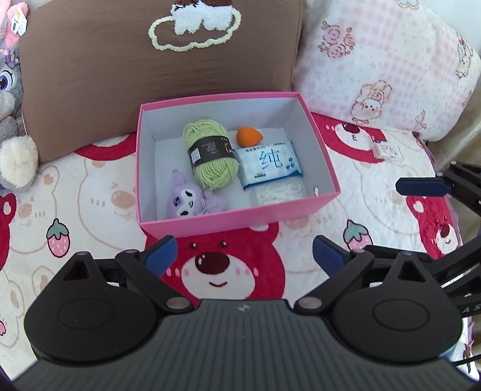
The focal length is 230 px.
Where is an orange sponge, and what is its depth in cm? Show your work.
Location: (249, 136)
Opposite edges: (236, 137), (263, 137)
Size in pixels = 263 − 236 = 27 px
True size ≈ 5.4 cm
Depth = focal length × true size / size in pixels = 230 × 5.4 / 27 = 46.0 cm
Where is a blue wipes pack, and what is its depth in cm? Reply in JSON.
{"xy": [268, 164], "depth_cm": 41.5}
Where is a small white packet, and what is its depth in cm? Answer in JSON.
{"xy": [386, 150], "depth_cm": 47.3}
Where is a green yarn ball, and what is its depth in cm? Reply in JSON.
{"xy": [210, 156], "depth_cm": 35.2}
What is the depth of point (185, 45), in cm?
31.3
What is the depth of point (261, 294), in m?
0.33
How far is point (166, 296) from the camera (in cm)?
6.1
